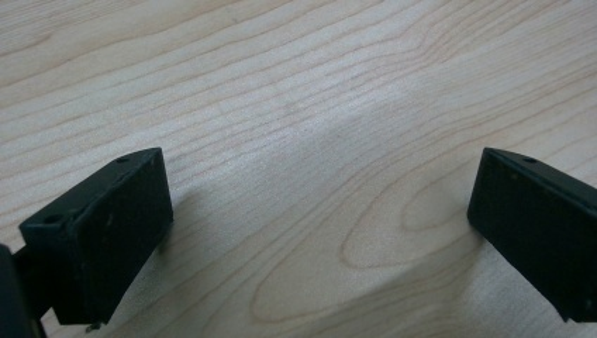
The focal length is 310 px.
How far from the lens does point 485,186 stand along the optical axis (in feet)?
0.26

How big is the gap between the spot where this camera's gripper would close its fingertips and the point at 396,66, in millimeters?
50

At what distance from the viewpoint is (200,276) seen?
0.09 meters

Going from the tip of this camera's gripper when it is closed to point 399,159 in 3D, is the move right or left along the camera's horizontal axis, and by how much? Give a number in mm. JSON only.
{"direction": "right", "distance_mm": 24}

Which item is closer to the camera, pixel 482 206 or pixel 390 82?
pixel 482 206

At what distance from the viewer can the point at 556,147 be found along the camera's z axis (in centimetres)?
10.5

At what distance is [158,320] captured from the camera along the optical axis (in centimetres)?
8.8

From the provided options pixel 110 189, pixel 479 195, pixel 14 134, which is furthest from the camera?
pixel 14 134

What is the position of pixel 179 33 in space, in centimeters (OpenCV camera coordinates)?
(-4.9, -5.6, 12.4)

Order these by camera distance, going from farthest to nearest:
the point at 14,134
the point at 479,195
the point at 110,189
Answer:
the point at 14,134
the point at 479,195
the point at 110,189

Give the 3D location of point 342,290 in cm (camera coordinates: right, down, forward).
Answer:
(1.3, 3.6, 9.0)

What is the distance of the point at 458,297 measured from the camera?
0.09 m

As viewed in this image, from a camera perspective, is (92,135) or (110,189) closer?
(110,189)

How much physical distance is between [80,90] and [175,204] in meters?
0.06

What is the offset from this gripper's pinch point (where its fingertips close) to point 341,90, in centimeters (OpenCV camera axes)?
(0.6, -3.1, 0.2)

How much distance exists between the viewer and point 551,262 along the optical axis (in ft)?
0.21

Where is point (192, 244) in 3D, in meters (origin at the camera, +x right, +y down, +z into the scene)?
(-0.033, 0.023, 0.095)

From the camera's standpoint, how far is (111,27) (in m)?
0.12

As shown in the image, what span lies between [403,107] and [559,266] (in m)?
0.07

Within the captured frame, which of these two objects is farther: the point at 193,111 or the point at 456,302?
the point at 193,111

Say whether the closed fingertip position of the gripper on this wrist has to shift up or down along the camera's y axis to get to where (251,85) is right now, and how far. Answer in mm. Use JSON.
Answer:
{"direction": "up", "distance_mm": 34}

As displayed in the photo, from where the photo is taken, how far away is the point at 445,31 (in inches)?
4.90

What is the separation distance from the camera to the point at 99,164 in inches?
4.09

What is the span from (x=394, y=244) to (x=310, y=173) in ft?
0.11

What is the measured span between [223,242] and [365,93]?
72 millimetres

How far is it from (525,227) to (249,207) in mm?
74

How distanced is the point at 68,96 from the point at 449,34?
151 mm
